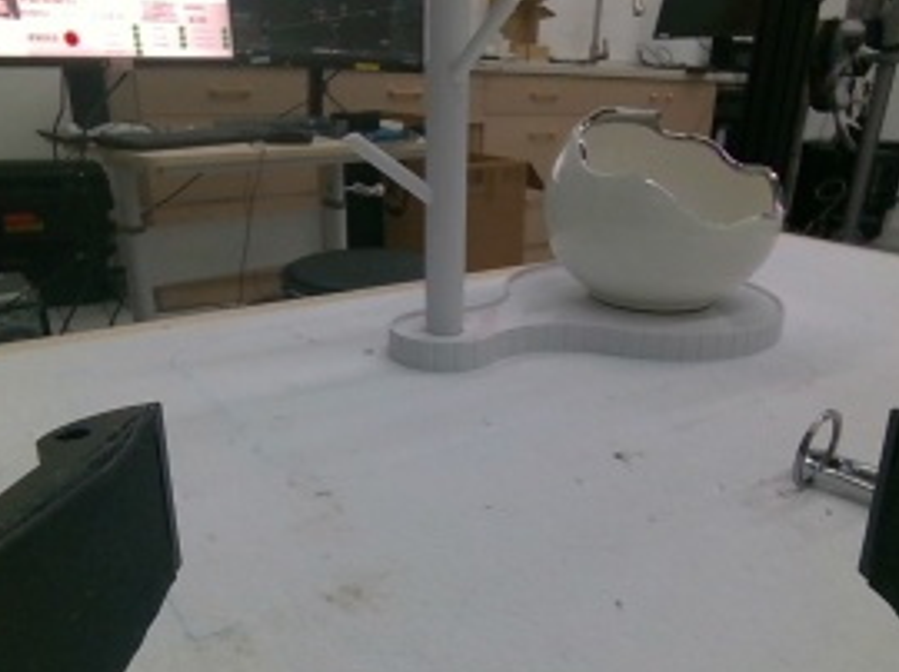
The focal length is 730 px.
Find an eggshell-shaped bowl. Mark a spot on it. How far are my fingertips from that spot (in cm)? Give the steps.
Where the fingertips would meet: pixel (508, 443), depth: about 11.4 cm
Eggshell-shaped bowl: pixel (664, 214), depth: about 36.8 cm
Ahead = object depth - fingertip depth = 36.8 - 11.4 = 25.4 cm
Right of the fingertips: about 10.1 cm
Down from the fingertips: about -10.0 cm
Straight-line distance = sqrt(ahead^2 + right^2 + down^2) = sqrt(25.4^2 + 10.1^2 + (-10.0)^2) = 29.1 cm
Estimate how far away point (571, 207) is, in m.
0.397
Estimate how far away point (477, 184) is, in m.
2.258
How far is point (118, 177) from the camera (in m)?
1.613
